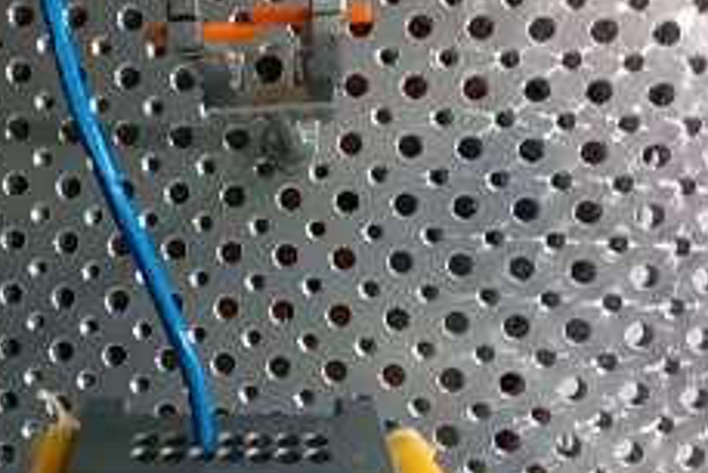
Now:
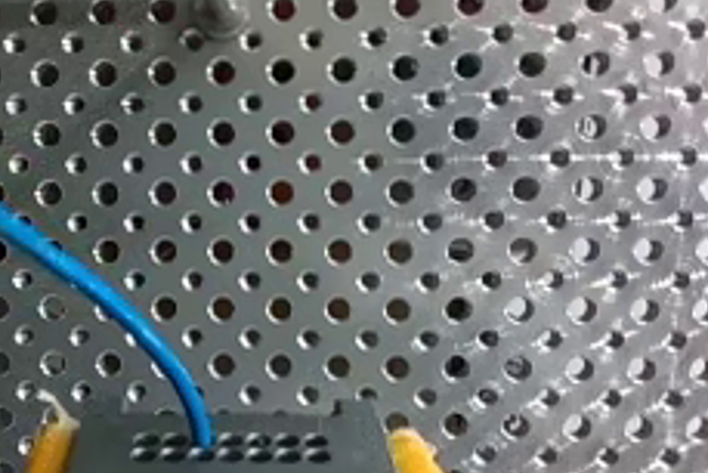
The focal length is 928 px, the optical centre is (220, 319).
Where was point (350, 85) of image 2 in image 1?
[412, 218]
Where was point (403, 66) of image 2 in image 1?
[463, 205]
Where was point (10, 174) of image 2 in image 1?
[82, 281]
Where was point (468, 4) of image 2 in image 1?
[529, 152]
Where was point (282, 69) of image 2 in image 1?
[348, 200]
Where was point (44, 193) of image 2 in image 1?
[113, 300]
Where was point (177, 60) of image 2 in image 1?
[248, 185]
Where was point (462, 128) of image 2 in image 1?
[517, 266]
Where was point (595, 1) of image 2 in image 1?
[652, 155]
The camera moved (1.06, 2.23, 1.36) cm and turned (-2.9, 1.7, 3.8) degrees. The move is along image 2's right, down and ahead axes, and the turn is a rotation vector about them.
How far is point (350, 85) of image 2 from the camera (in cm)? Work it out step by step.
In image 1: (412, 218)
Lens distortion: small
Without the rotation = (412, 218) rotated by (2.9, -1.7, -3.8) degrees = (376, 159)
Disparity in y = 159 - 85 = 74 px
Pixels from centre = 159 - 319 = -160 px
Depth = (focal length * move down - pixels from centre * move ahead) / disparity = (928 * 2.23 - (-160) * 1.36) / 74 = (2069.44 - (-217.6)) / 74 = 2287.04 / 74 = 30.9 cm
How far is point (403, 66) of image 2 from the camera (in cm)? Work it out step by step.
In image 1: (463, 205)
Lens distortion: small
Without the rotation = (463, 205) rotated by (2.9, -1.7, -3.8) degrees = (426, 143)
Disparity in y = 143 - 66 = 77 px
Pixels from centre = 143 - 319 = -176 px
Depth = (focal length * move down - pixels from centre * move ahead) / disparity = (928 * 2.23 - (-176) * 1.36) / 77 = (2069.44 - (-239.36)) / 77 = 2308.8 / 77 = 30.0 cm
